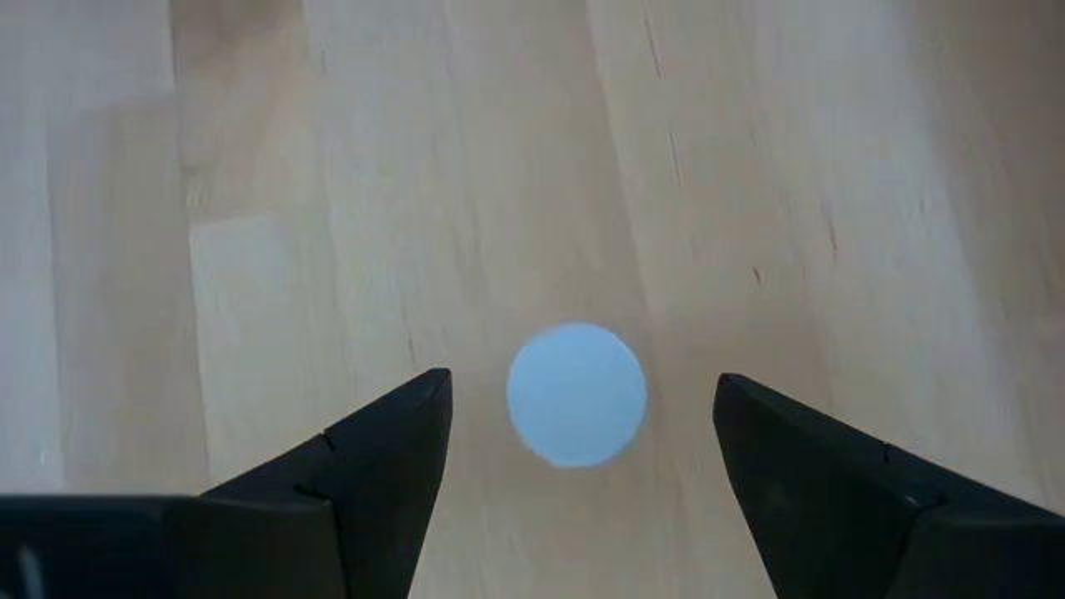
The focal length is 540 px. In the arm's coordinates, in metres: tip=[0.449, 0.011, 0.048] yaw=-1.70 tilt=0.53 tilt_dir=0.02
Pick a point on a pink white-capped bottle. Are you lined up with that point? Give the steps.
Pink white-capped bottle: at (576, 393)
Going straight down, the gripper lands at: (586, 399)
Gap right in the image ≈ -0.002 m
Gap up in the image ≈ 0.001 m
Image right, in the arm's axes = (cos(yaw), sin(yaw)) = (cos(-1.70), sin(-1.70)) = (-0.129, -0.992)
Image up, in the arm's axes = (-sin(yaw), cos(yaw)) = (0.992, -0.129)
Move = gap right × image right + gap up × image up = -0.002 × (-0.129, -0.992) + 0.001 × (0.992, -0.129) = (0.001, 0.002) m
New position = tip + move = (0.449, 0.011) + (0.001, 0.002) = (0.450, 0.013) m
Length of the move = √(0.001² + 0.002²) = 0.002 m
Lined up (within 0.02 m)? 0.002 < 0.02, so yes
